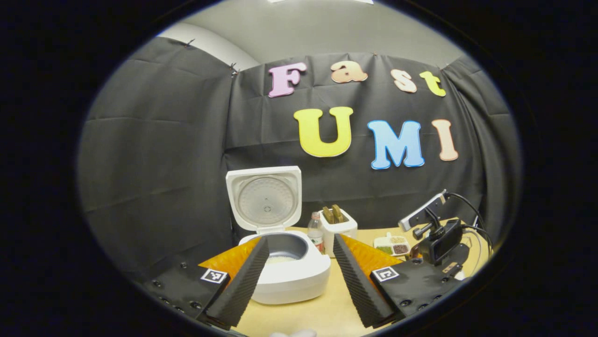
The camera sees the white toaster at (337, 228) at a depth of 0.528 m.
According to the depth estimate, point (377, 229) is 0.721 m from the camera.
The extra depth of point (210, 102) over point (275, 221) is 0.263 m.
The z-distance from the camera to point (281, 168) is 0.493 m.
